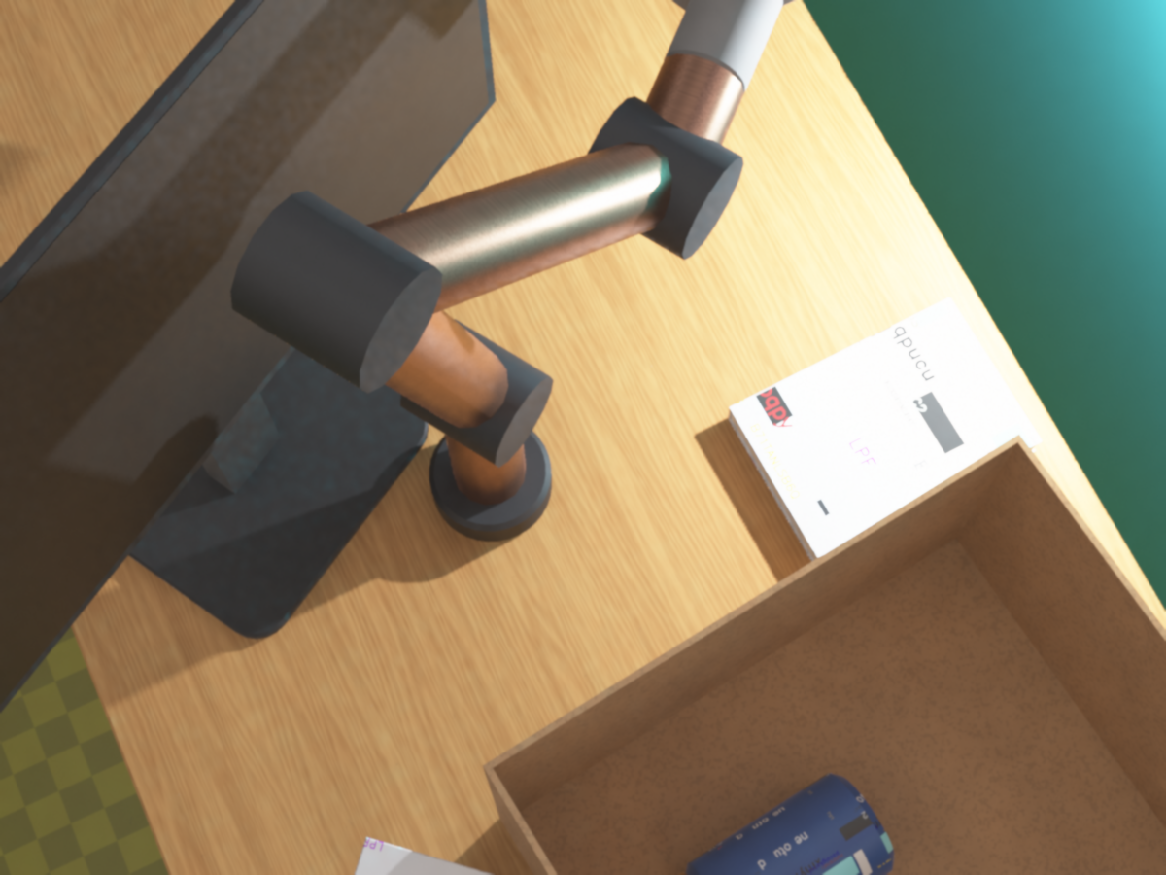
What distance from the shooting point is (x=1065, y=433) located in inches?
82.69

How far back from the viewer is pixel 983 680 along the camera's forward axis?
137.4cm

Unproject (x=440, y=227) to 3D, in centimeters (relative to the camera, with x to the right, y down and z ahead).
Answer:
(-7.1, -10.5, 93.9)

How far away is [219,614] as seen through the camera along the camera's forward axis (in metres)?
1.386

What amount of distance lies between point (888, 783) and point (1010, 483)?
245 millimetres

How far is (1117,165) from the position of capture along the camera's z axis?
5.633ft

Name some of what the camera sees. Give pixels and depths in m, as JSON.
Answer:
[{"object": "monitor", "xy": [168, 340], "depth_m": 1.136}]

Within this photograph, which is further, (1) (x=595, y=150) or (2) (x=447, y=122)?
(2) (x=447, y=122)

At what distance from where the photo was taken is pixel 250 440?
1380 millimetres

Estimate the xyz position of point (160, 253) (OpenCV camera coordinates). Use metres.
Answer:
(-0.237, -0.103, 1.061)

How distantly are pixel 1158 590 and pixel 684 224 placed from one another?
1143 millimetres

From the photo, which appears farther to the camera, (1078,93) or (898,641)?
(1078,93)

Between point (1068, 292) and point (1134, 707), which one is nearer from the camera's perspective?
point (1134, 707)

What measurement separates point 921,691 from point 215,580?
20.62 inches

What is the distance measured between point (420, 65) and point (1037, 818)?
0.677m

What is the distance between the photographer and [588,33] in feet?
5.113

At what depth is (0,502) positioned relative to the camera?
1.065 m

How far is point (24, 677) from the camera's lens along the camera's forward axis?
1241mm
